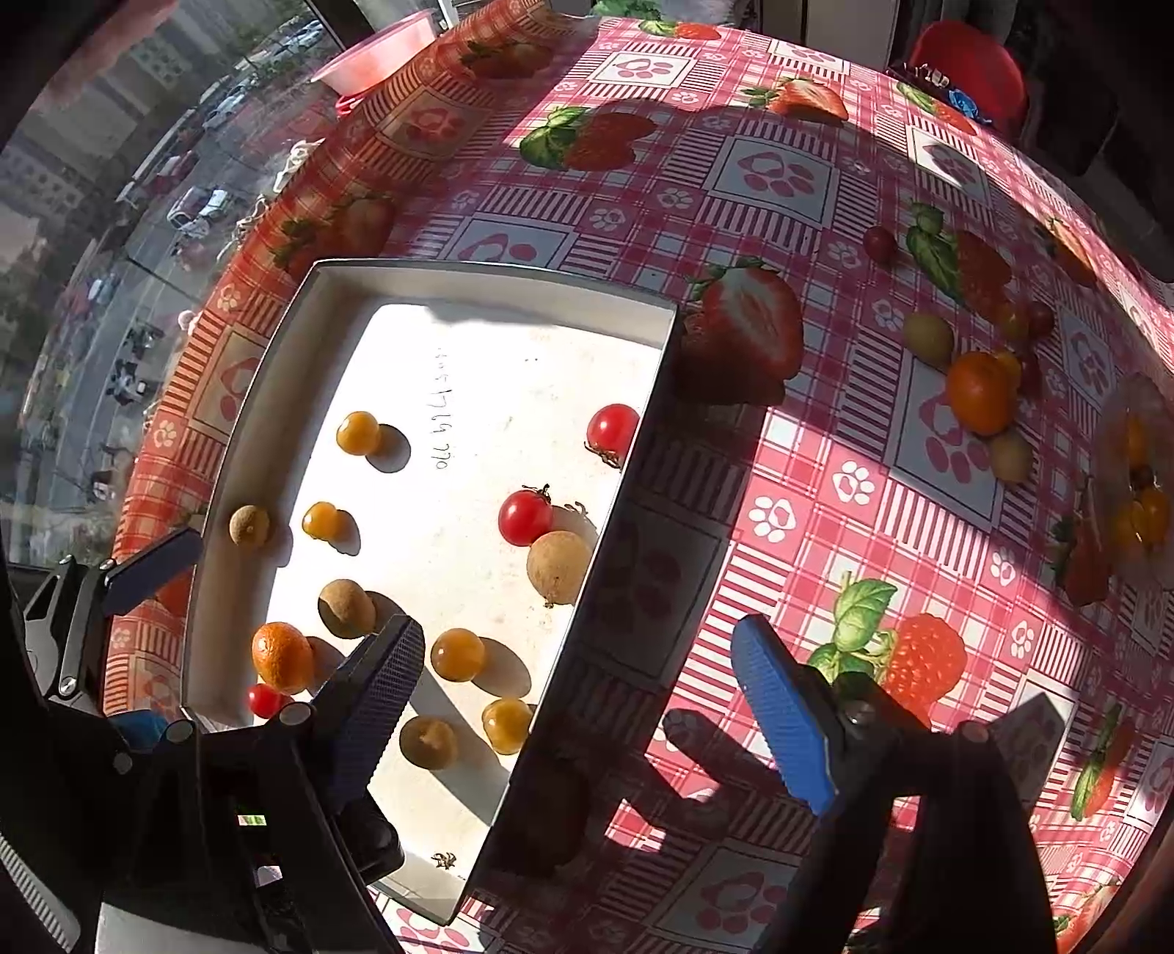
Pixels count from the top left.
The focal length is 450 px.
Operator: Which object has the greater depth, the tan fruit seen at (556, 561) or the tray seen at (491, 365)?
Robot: The tray.
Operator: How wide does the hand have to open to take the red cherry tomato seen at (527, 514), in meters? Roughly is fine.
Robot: 0.02 meters.
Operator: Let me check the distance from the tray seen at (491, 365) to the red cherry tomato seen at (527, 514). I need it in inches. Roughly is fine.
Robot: 3 inches.
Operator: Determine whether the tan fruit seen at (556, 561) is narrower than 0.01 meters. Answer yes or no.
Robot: No.
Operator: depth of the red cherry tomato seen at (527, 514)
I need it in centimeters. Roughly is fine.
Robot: 17 centimeters.
